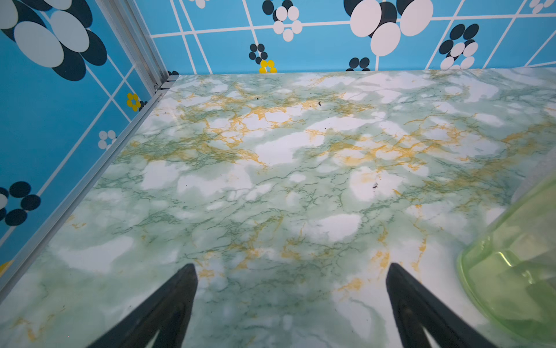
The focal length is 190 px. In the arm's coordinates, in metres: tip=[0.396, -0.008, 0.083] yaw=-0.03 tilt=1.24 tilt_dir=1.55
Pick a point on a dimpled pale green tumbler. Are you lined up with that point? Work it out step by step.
Dimpled pale green tumbler: pixel (506, 266)
Where the gripper would land if lowered straight down: (289, 306)
Offset right in the picture ≈ 0.142 m
Offset up in the picture ≈ 0.012 m
Picture right, in the arm's axes = (cos(yaw), sin(yaw)) = (cos(-0.03), sin(-0.03)) = (1.000, -0.030)
Picture up, in the arm's axes = (-sin(yaw), cos(yaw)) = (0.030, 1.000)
Move = offset right · picture right + offset up · picture up = 0.142 · (1.000, -0.030) + 0.012 · (0.030, 1.000) = (0.142, 0.008) m
Goal = tip + move = (0.396, -0.008) + (0.142, 0.008) = (0.538, 0.000) m
Distance to move = √(0.142² + 0.008²) = 0.142 m
Lined up (within 0.02 m)? 0.142 ≥ 0.02, so no
